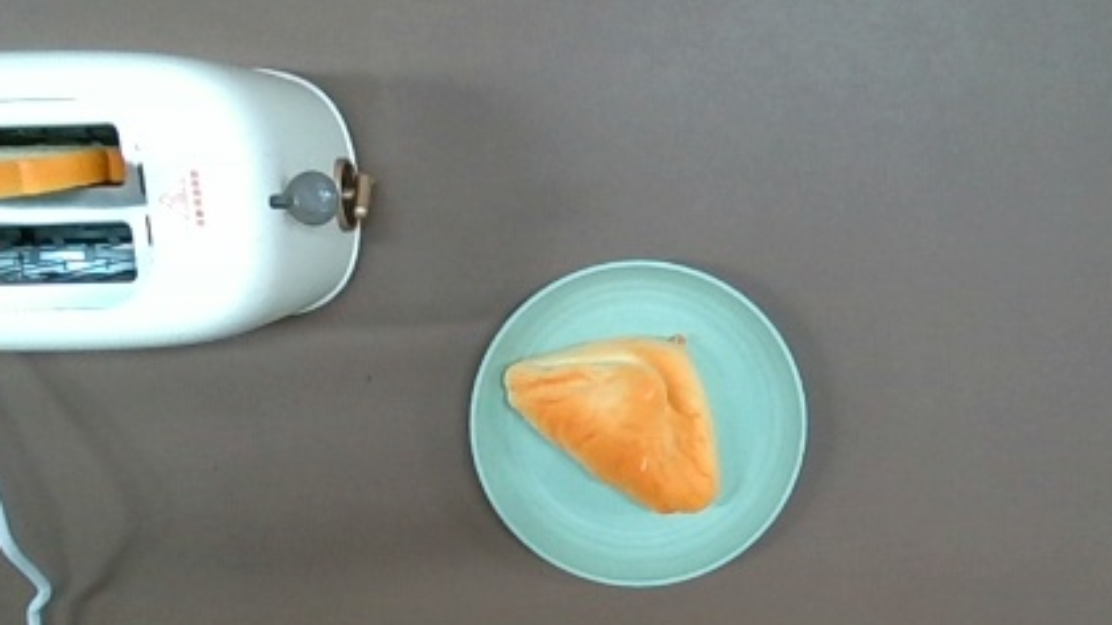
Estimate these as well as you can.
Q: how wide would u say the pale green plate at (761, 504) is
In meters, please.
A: 0.201 m
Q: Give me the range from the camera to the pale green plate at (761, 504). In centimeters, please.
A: 62.3 cm
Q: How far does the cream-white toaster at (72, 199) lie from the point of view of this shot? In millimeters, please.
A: 448 mm
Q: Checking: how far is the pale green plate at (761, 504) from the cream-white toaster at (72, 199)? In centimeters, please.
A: 40.0 cm
